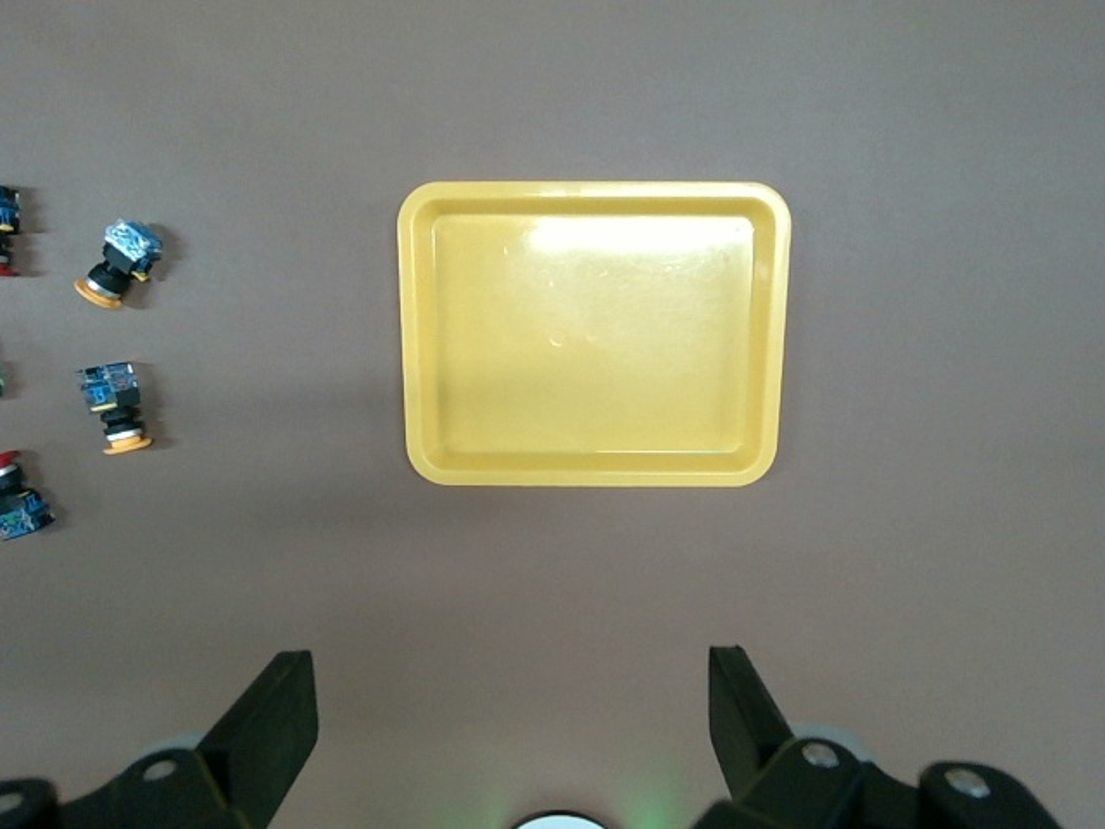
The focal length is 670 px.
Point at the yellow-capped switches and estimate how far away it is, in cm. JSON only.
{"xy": [114, 403], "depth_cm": 59.0}
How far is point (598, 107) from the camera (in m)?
0.567
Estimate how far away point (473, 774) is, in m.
0.690
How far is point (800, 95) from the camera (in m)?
0.561
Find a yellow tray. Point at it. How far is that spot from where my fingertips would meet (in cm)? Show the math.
Where the fingertips would meet: pixel (512, 660), depth ~ 16.4 cm
Yellow tray: pixel (416, 346), depth ~ 58.6 cm
Forward = object depth - fingertip depth = 58.6 - 16.4 = 42.2 cm
Right of the fingertips ~ -11.2 cm
Down from the fingertips ~ -12.2 cm
Distance = sqrt(forward**2 + right**2 + down**2) = sqrt(42.2**2 + (-11.2)**2 + (-12.2)**2) = 45.3 cm
